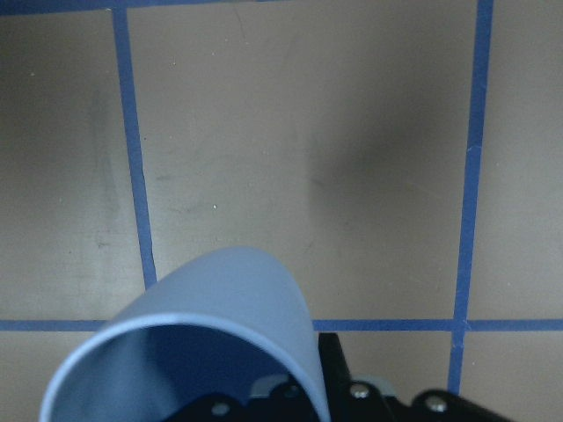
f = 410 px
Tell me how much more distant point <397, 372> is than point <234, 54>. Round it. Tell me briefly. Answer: Depth-wise, point <397, 372> exceeds point <234, 54> by 0.06 m.
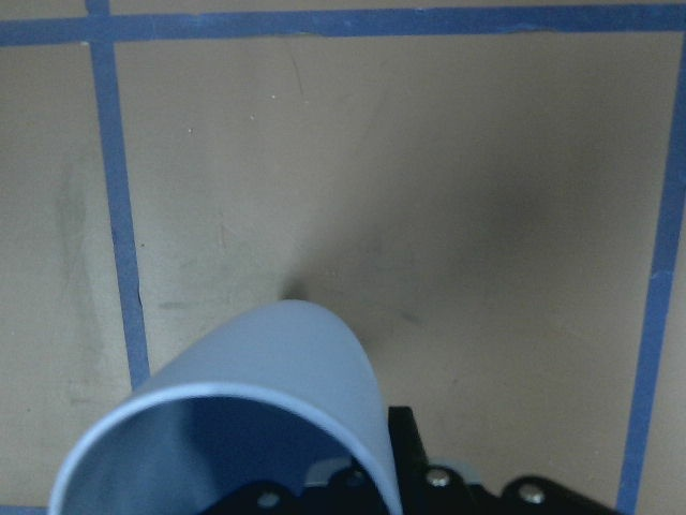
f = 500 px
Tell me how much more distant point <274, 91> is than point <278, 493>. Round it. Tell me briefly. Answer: Depth-wise, point <274, 91> exceeds point <278, 493> by 0.10 m.
